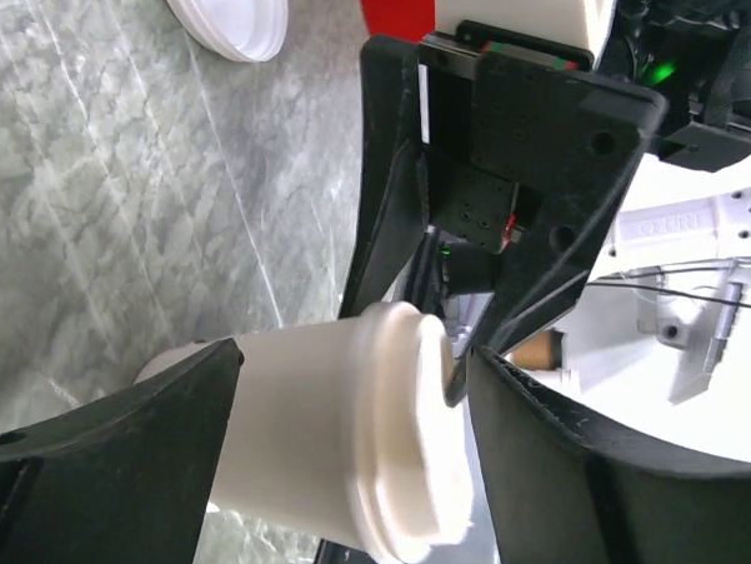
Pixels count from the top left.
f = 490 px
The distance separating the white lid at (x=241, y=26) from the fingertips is 20.4 cm.
